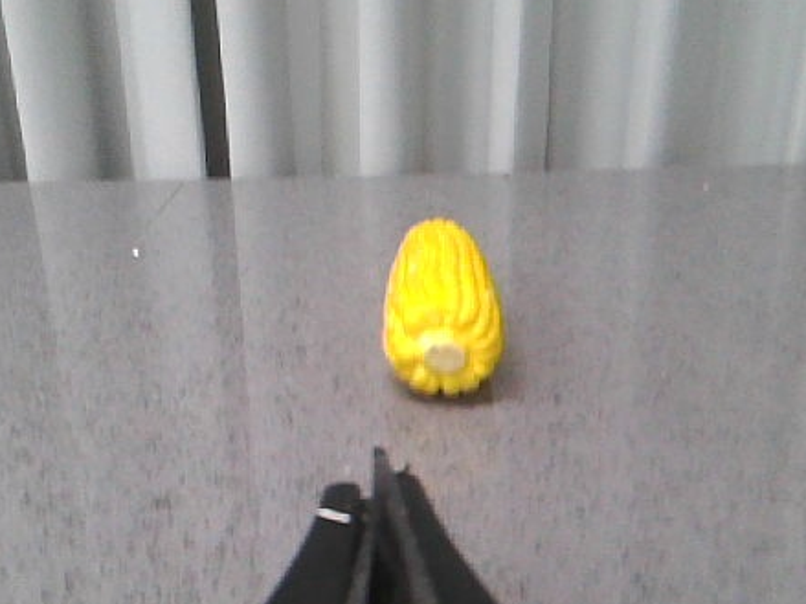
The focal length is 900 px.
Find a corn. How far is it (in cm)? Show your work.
Pixel: (445, 327)
Opposite edges: (384, 307), (500, 307)
Apparent span = 500 - 384 = 116 px
Physical span ≈ 4.9 cm
Depth = focal length · physical span / apparent span = 900 · 4.9 / 116 = 38.0 cm
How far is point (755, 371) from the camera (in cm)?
40.1
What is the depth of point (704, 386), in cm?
38.9
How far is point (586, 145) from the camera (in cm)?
77.1
